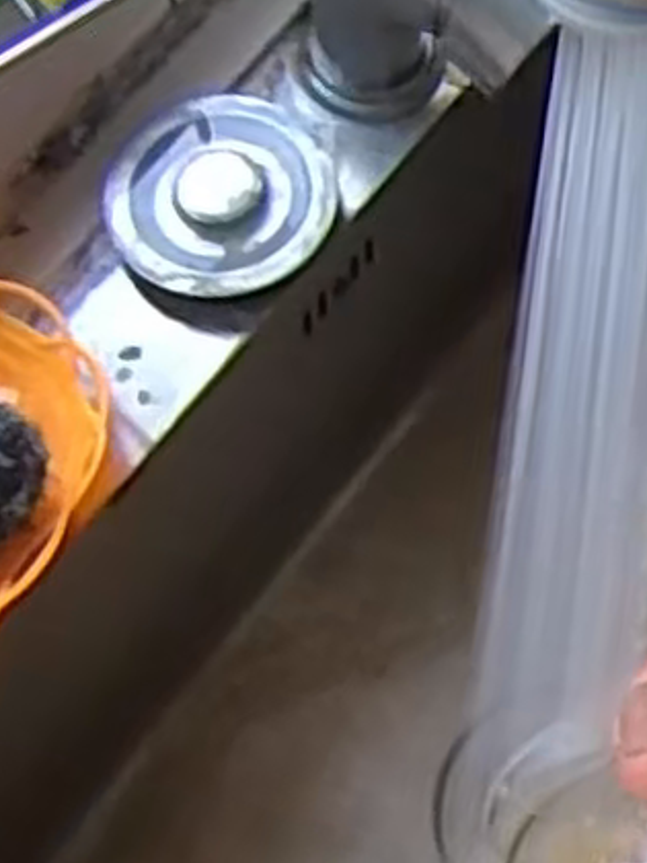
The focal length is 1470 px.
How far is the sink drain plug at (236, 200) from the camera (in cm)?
53.7
